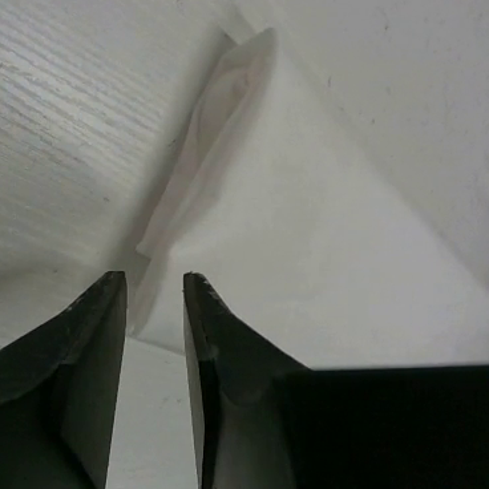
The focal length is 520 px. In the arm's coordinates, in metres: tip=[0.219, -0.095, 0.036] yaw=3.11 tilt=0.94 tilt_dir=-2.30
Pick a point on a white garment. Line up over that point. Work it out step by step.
White garment: pixel (277, 206)
Where the gripper would land: (97, 263)
Error right in the image ≈ 0.064 m
Error up in the image ≈ 0.014 m
Image right, in the arm's axes = (cos(yaw), sin(yaw)) = (cos(3.11), sin(3.11)) = (-1.000, 0.032)
Image up, in the arm's axes = (-sin(yaw), cos(yaw)) = (-0.032, -1.000)
Move = error right * image right + error up * image up = 0.064 * (-1.000, 0.032) + 0.014 * (-0.032, -1.000) = (-0.064, -0.012) m
Target = tip + move = (0.219, -0.095) + (-0.064, -0.012) = (0.155, -0.107) m
Distance to move = sqrt((-0.064)^2 + (-0.012)^2) = 0.065 m
Lined up before moving (within 0.02 m)? 0.065 >= 0.02, so no
